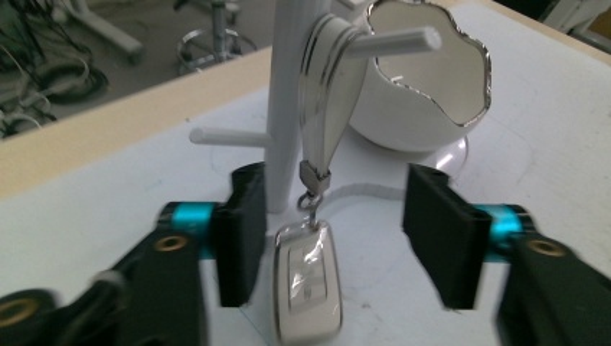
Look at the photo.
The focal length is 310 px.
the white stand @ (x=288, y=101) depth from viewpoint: 14.2cm
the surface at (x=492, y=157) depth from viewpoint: 31.4cm
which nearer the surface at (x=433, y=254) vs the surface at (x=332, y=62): The surface at (x=433, y=254)
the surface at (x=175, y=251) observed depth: 6.6cm
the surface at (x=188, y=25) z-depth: 159.0cm
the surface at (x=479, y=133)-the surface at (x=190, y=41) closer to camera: The surface at (x=479, y=133)
